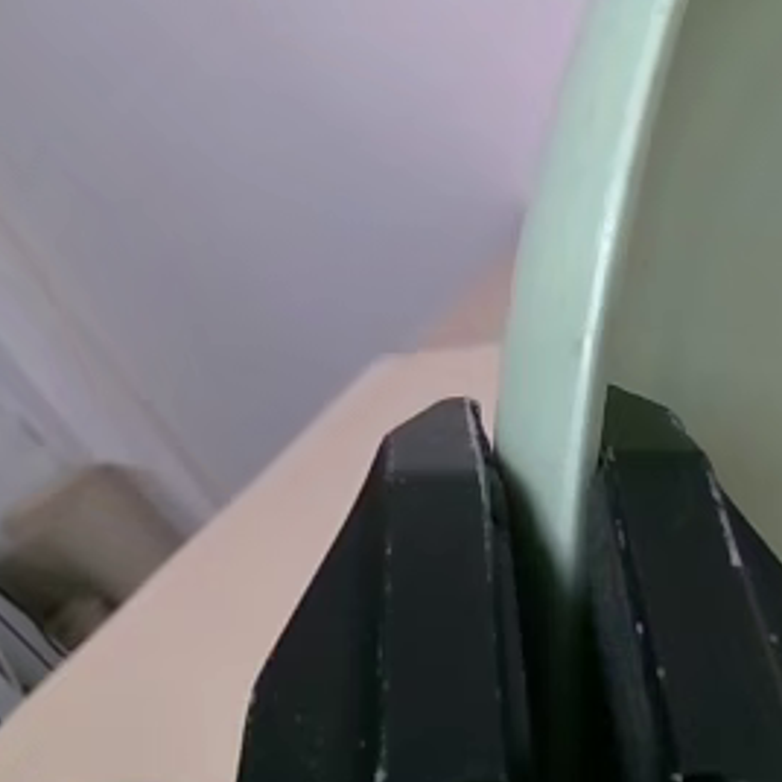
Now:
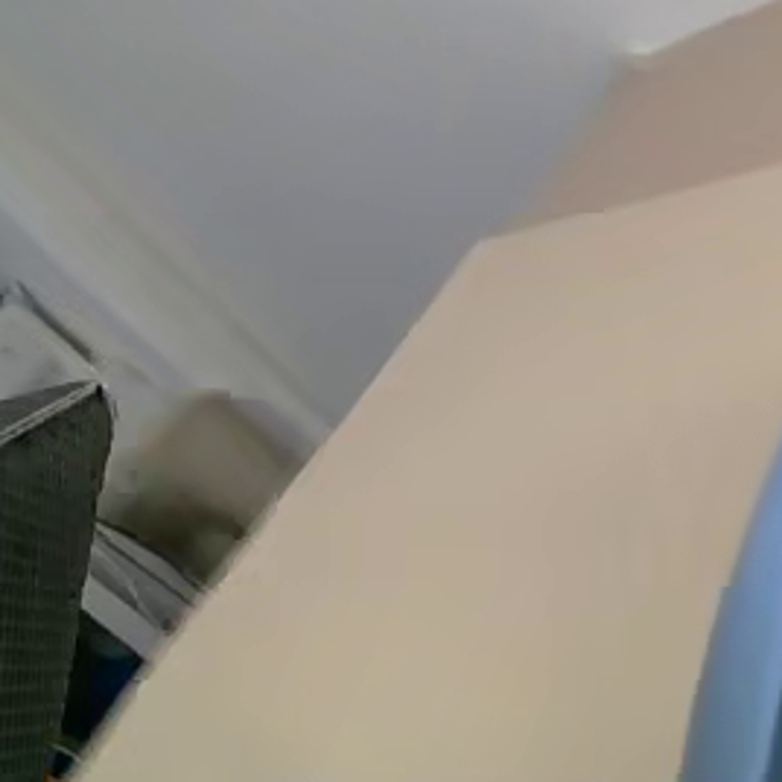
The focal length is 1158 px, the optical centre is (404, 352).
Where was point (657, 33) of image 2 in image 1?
hidden
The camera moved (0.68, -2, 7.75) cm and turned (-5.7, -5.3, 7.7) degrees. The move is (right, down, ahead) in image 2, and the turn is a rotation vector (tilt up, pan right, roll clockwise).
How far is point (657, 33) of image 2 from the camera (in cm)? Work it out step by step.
Match in image 1: hidden, so can't triangulate
Depth by eye: about 82.2 cm
